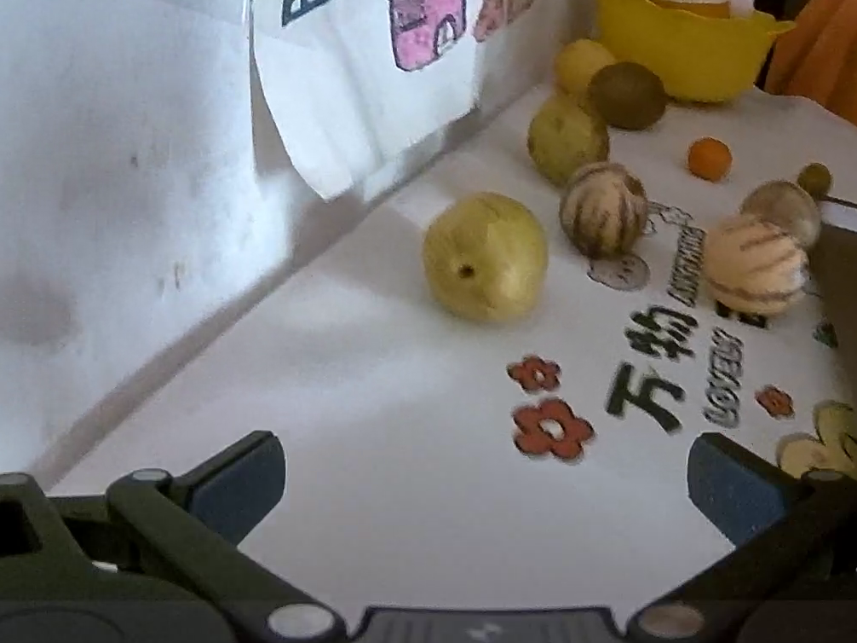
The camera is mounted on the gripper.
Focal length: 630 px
Prompt: Looking at the picture, would you say the large yellow-green pear-shaped fruit seen at [486, 269] is left or right of the larger striped cream fruit seen at [755, 263]?
Response: Left

Prompt: Measured from the yellow plastic bowl seen at [686, 52], is the larger striped cream fruit seen at [755, 263] up or down in the camera frame?
Response: Down

Prompt: Which side is the brown kiwi-like fruit seen at [628, 95] on compared to the large yellow-green pear-shaped fruit seen at [486, 269] in the image, right or left?
Response: Right

Prompt: Compared with the tiny orange fruit seen at [709, 159], is the large yellow-green pear-shaped fruit seen at [486, 269] further right or left in the photo?
Response: Left

